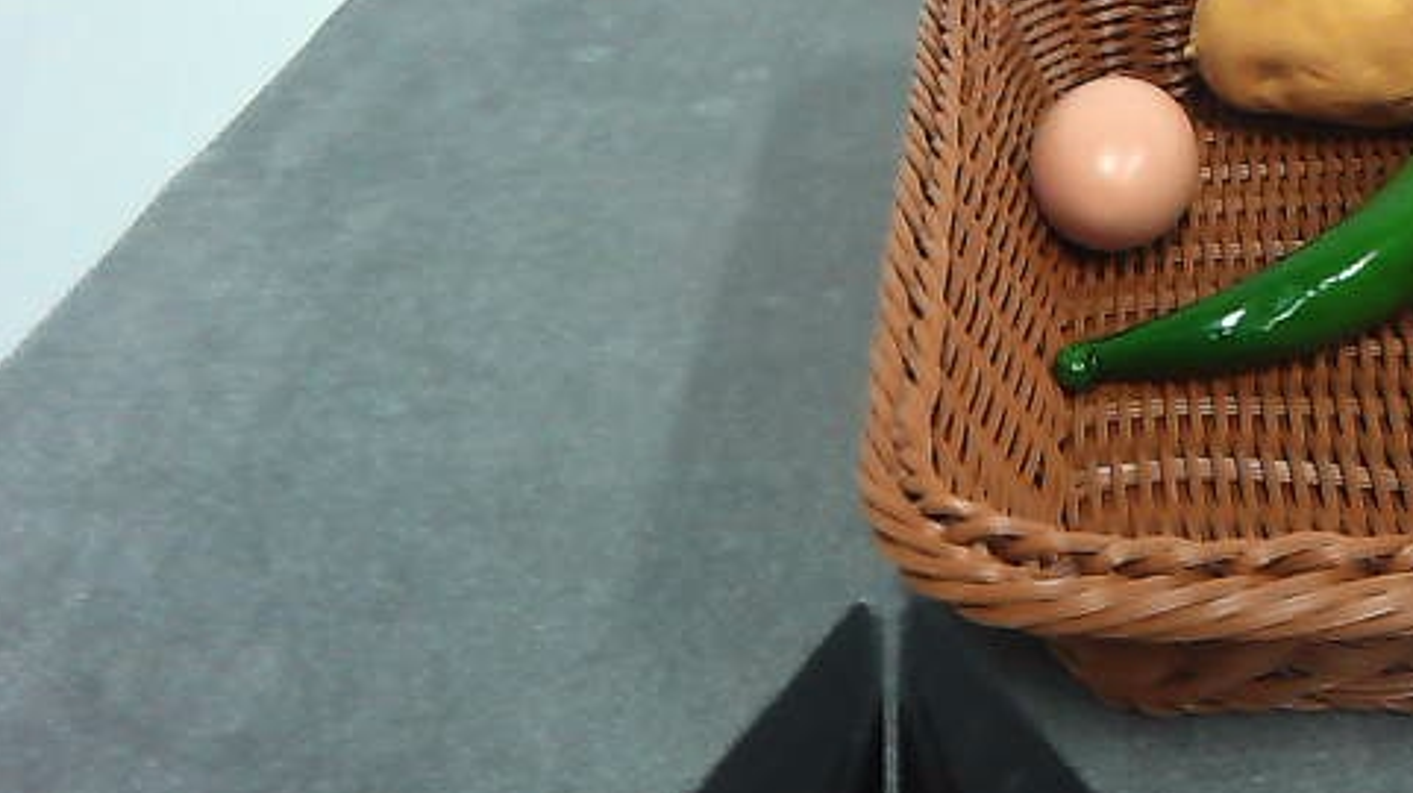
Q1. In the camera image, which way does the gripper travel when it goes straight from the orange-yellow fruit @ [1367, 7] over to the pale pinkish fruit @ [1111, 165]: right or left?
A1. left

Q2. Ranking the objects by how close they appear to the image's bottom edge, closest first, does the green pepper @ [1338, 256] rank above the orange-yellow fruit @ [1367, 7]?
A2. yes

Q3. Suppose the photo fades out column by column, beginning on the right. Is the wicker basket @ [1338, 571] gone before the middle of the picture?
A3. yes

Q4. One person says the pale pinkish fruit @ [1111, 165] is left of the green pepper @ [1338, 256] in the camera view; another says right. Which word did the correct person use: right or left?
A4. left

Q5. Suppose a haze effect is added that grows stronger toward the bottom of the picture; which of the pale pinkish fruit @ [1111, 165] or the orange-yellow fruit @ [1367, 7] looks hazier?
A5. the pale pinkish fruit

